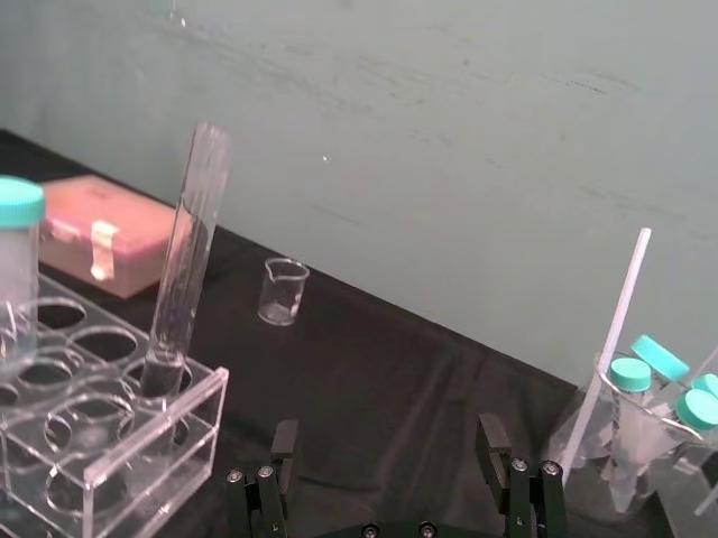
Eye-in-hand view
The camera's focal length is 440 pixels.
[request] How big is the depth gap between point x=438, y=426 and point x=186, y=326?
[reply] I'd say 4.8 inches.
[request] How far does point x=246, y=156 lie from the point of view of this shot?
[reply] The depth is 32.2 inches.
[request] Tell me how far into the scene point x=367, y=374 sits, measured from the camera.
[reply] Looks like 14.7 inches.
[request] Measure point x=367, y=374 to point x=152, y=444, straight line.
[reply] approx 7.9 inches
